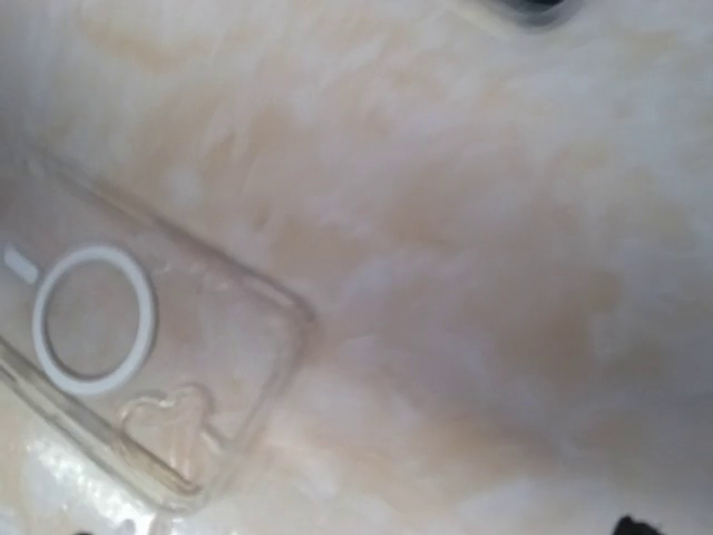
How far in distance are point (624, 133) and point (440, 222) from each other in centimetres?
7.0

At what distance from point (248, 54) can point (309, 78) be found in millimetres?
27

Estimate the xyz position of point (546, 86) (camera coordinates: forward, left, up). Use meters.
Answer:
(0.184, -0.067, 0.062)

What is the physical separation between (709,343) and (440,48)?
0.440 ft

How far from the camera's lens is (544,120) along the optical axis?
7.18 inches

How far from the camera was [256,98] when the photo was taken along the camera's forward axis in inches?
7.90

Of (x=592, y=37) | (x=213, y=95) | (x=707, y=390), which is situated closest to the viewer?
(x=707, y=390)

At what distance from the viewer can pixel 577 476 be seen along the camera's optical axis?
16.4cm

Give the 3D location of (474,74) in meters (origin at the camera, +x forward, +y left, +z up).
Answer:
(0.189, -0.043, 0.067)

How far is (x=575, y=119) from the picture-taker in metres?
0.181

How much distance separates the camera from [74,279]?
203 millimetres

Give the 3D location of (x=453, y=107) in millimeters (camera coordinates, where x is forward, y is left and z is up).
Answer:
(188, -35, 55)

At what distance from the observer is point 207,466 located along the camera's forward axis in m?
0.183

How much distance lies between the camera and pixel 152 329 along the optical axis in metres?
0.194

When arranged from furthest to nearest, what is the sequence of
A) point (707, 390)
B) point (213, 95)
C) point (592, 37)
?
point (213, 95), point (592, 37), point (707, 390)

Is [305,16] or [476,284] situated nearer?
[476,284]

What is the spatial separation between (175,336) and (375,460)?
8.0cm

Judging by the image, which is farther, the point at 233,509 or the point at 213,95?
the point at 213,95

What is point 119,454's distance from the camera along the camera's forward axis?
0.621 ft

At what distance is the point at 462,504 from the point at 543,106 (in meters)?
0.133

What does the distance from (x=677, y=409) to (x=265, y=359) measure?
13.4cm

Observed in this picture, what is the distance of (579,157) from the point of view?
0.179m
